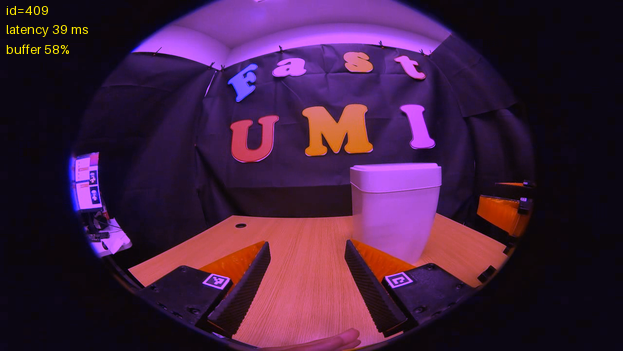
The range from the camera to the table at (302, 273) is 31 cm.
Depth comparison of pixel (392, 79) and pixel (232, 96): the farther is pixel (232, 96).
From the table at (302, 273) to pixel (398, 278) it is 31 cm.
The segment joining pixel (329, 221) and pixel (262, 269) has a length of 58 cm.
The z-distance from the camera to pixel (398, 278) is 6 cm.
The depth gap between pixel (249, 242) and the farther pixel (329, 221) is 20 cm.
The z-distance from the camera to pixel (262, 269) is 11 cm.
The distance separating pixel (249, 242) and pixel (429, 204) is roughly 54 cm.
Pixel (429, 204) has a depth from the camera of 25 cm.
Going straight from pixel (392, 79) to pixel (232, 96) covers 97 cm.
